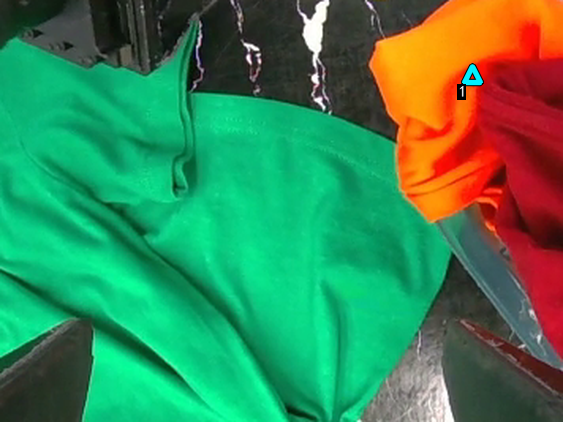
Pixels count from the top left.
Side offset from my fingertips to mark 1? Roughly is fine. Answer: Right: 78 millimeters.
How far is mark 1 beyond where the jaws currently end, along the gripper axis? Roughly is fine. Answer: ~121 millimeters.
